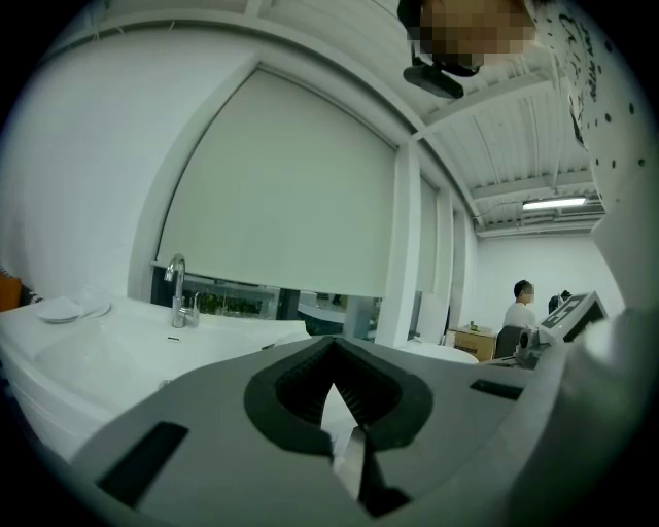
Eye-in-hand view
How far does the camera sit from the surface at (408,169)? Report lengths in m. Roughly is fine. Its depth is about 1.28 meters.
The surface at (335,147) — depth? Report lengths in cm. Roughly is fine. It's about 100 centimeters away.
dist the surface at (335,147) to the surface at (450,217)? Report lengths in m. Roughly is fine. I'd say 1.78 meters.
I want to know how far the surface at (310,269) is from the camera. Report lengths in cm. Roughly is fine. 91 centimeters from the camera.
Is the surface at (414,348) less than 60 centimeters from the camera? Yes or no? No.
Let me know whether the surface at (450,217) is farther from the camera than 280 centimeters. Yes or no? No.
